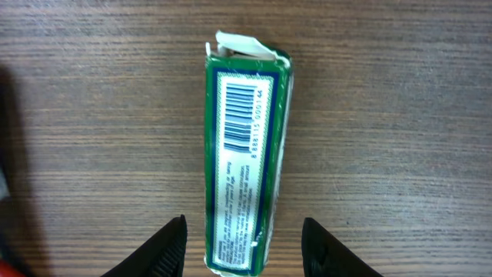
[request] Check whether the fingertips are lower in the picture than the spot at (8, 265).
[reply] no
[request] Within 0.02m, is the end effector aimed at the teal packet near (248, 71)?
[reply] no
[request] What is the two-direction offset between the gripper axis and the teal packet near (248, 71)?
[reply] right by 0.002m, then up by 0.058m
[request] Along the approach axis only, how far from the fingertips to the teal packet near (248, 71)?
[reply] 0.006m
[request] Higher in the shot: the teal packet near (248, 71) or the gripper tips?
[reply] the teal packet near (248, 71)
